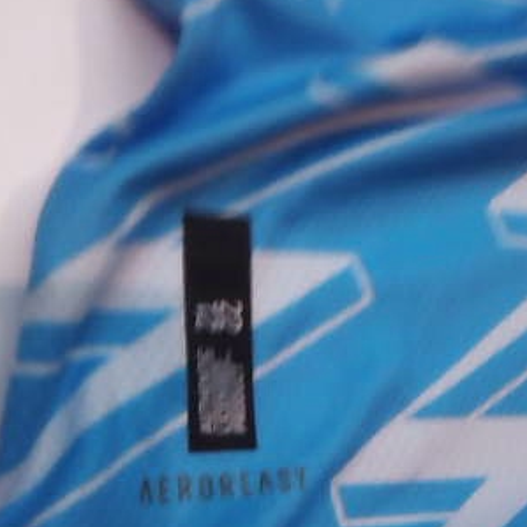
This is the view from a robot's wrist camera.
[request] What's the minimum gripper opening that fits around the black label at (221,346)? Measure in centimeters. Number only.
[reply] 1.6
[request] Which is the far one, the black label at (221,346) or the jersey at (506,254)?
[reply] jersey
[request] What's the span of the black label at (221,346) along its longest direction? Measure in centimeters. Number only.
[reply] 5.2
